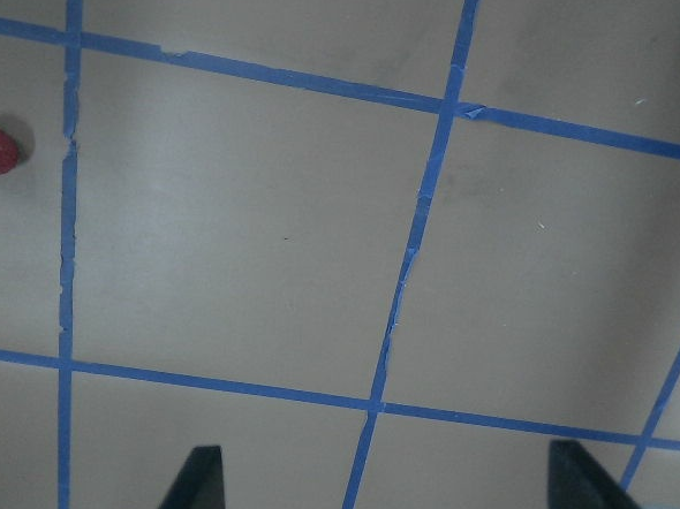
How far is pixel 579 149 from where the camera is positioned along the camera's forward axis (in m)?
0.370

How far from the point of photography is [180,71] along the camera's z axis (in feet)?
1.130

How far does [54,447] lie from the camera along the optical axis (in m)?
0.434

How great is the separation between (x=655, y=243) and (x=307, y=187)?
10.23 inches

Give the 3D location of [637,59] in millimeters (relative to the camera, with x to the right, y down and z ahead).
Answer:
(196, -128, 352)

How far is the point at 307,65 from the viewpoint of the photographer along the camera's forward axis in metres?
0.346

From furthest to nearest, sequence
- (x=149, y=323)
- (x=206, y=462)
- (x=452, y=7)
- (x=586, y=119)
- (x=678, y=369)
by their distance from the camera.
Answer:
(x=678, y=369)
(x=149, y=323)
(x=586, y=119)
(x=452, y=7)
(x=206, y=462)

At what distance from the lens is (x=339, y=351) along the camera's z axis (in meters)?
0.415

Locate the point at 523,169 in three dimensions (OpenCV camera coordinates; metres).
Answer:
(0.128, -0.059, 0.373)

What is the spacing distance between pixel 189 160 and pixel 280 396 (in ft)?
0.642

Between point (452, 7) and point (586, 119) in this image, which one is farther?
point (586, 119)

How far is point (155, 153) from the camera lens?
36.1 cm

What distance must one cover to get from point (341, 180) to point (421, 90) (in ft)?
0.259

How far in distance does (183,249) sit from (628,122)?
0.321 metres

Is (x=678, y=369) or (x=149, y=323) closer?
(x=149, y=323)

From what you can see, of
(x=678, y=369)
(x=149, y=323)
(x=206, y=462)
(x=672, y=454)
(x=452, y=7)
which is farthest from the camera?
(x=672, y=454)

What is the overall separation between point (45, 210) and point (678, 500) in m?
0.578

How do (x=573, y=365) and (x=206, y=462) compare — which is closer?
(x=206, y=462)

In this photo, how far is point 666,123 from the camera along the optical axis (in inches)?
14.41

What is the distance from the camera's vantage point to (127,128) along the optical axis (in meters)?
0.355

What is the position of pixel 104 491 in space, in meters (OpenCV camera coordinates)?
(-0.200, 0.201, 0.450)

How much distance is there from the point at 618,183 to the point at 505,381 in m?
0.173

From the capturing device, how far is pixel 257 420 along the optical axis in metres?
0.433
